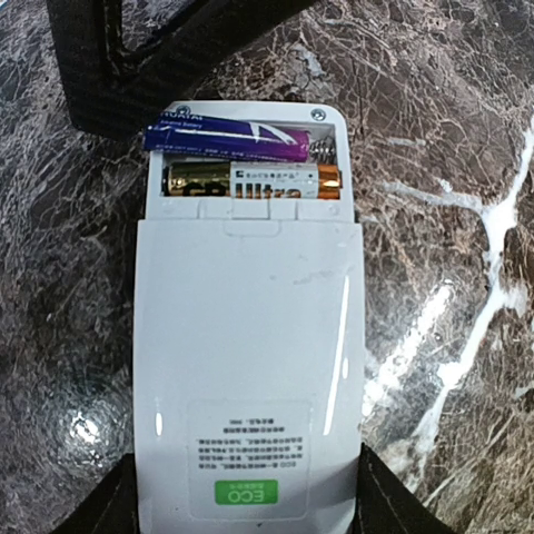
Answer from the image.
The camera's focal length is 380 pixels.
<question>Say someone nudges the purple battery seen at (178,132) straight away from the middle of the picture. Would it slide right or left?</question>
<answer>left</answer>
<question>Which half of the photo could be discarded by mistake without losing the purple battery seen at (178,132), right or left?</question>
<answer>right</answer>
